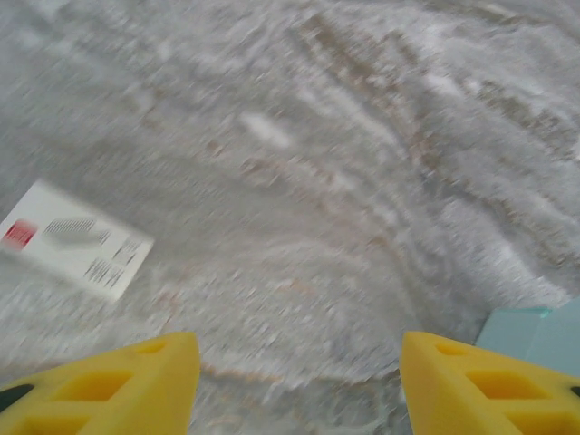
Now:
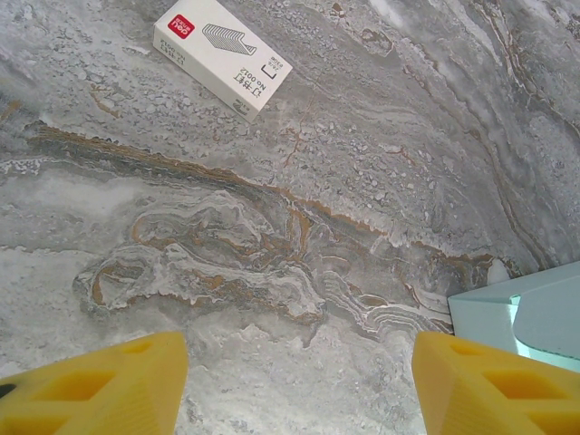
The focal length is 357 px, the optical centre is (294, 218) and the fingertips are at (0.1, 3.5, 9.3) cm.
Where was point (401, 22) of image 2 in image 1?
[288, 141]
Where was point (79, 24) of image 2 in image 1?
out of view
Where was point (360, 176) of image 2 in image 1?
[247, 324]
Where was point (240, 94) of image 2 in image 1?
[93, 289]
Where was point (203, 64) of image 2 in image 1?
[51, 266]
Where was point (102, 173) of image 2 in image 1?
out of view
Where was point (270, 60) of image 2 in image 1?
[126, 242]
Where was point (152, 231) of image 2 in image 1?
out of view
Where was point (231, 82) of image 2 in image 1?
[82, 278]
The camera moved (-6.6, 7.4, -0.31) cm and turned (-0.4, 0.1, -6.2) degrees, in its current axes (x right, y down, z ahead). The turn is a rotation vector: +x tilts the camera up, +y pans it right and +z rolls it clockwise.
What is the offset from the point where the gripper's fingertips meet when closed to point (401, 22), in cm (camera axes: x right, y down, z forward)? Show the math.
Same point in image 1: (288, 141)
Lens distortion: small
Corrected for the turn = (288, 141) rotated by (0.4, -0.1, 6.2) degrees = (296, 138)
Disparity in y = 138 − 22 = 116 px
Pixels from centre = 138 − 218 = -80 px
Depth = (focal length × move down − pixels from centre × move ahead) / disparity = (357 × 7.4 − (-80) × (-0.31)) / 116 = (2641.8 − 24.8) / 116 = 2617 / 116 = 22.6 cm
Right of the camera ≈ 6.9 cm
Down from the camera ≈ -12.6 cm
Offset = (right, down, depth) − fingertips = (6.9, -12.6, 22.6) − (0.1, 3.5, 9.3) = (6.8, -16.1, 13.3) cm
Would closing now pinch that exact spot? no
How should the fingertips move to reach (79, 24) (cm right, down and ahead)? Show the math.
Same point in image 1: out of view, so can't triangulate
Depth by eye ≈ 14.8 cm
Right of the camera ≈ -9.1 cm
Down from the camera ≈ -8.2 cm
Offset = (right, down, depth) − fingertips = (-9.1, -8.2, 14.8) − (0.1, 3.5, 9.3) = (-9.2, -11.7, 5.5) cm
Would closing now pinch that exact spot? no
